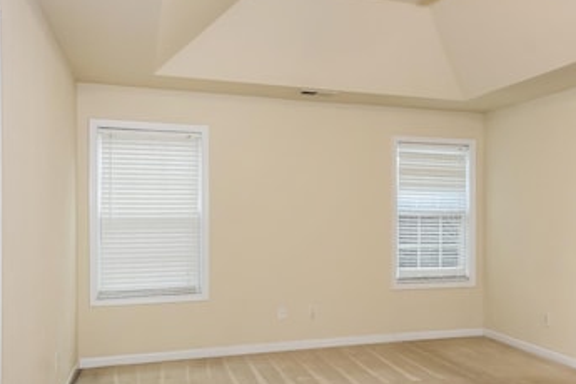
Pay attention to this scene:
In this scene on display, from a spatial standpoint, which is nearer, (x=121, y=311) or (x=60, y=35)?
(x=60, y=35)

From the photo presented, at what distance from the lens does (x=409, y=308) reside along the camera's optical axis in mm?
5333

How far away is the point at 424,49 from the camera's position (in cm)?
474

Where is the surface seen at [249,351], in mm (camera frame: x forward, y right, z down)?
(4871, -379, 1640)

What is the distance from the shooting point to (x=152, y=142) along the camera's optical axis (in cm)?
486

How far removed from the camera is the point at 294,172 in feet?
16.9

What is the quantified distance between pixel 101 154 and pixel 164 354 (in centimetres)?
201

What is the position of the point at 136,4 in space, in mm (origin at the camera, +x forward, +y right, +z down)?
(2995, -873, -1084)

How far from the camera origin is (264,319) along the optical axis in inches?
195

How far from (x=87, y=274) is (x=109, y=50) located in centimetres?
207

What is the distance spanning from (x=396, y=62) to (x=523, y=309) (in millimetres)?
2907

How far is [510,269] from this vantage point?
204 inches

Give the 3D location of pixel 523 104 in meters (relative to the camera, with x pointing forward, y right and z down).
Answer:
(5.09, 2.53, -0.93)

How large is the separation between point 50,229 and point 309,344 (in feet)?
9.43

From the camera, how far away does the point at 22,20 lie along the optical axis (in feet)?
8.42

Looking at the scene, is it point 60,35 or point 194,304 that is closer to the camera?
point 60,35

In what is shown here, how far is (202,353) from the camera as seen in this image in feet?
15.7

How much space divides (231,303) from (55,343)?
1.85 metres

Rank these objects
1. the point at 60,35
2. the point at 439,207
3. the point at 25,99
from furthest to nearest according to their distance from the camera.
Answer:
the point at 439,207 → the point at 60,35 → the point at 25,99

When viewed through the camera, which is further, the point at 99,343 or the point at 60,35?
the point at 99,343

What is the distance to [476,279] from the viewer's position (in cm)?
554

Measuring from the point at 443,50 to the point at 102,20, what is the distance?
3.12 meters

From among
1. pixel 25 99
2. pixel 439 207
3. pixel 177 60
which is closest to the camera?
pixel 25 99
